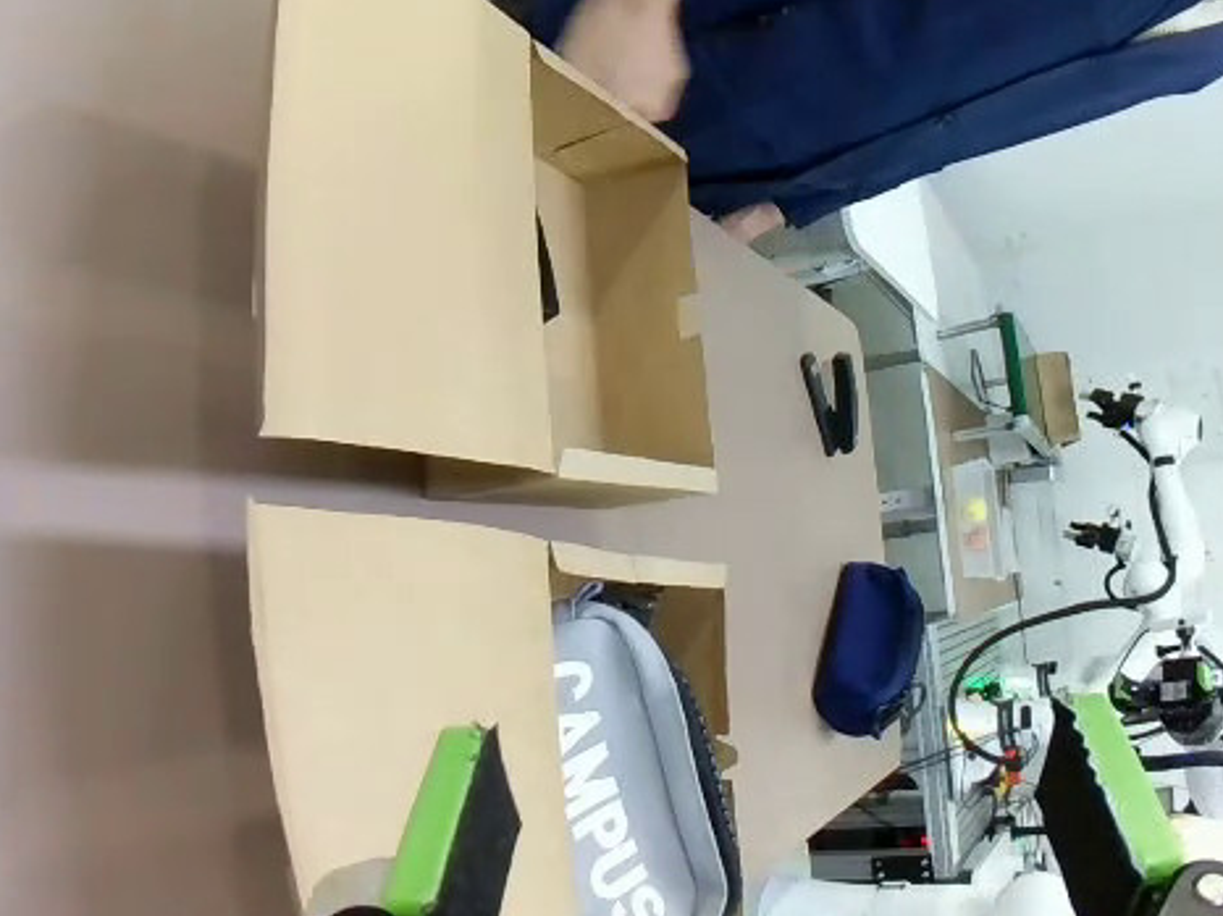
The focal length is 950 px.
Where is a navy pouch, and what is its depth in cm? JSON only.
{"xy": [875, 633], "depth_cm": 101.9}
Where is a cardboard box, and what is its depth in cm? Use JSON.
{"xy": [402, 628], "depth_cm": 32.1}
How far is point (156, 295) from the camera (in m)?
0.343
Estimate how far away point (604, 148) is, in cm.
61.0
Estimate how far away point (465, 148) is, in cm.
40.6
